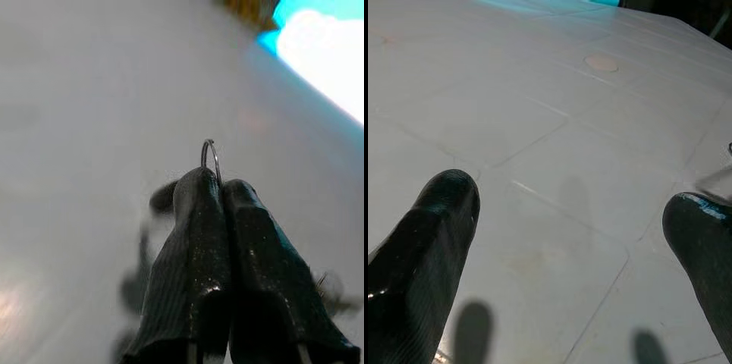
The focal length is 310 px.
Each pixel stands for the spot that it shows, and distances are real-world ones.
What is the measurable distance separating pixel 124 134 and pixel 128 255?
9.5 cm

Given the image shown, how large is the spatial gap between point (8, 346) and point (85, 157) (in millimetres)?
107

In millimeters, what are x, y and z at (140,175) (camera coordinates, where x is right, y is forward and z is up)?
(-28, 204, 4)

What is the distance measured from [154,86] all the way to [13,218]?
0.613 feet

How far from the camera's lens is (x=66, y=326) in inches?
5.06

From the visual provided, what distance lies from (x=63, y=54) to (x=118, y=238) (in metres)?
0.17

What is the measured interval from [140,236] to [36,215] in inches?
2.14

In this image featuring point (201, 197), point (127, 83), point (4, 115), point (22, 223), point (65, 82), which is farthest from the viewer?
point (127, 83)

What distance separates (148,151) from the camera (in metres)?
0.22

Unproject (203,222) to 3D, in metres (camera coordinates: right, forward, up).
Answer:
(0.005, 0.068, -0.009)

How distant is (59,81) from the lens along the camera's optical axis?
0.737 feet

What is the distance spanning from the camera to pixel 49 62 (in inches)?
9.13

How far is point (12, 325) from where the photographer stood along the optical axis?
121 millimetres

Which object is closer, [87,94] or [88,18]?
[87,94]

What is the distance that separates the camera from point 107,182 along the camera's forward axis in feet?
0.61

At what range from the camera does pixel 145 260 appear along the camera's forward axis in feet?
0.55

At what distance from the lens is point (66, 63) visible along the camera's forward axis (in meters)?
0.24

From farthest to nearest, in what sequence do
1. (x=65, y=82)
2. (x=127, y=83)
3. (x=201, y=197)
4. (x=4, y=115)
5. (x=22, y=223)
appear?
(x=127, y=83), (x=65, y=82), (x=4, y=115), (x=22, y=223), (x=201, y=197)

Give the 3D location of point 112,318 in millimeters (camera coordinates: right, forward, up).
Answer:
(-31, 139, -61)

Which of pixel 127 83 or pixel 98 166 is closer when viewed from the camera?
pixel 98 166

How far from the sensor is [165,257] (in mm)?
64

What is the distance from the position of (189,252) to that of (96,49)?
268 millimetres

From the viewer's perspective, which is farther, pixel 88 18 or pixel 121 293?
pixel 88 18
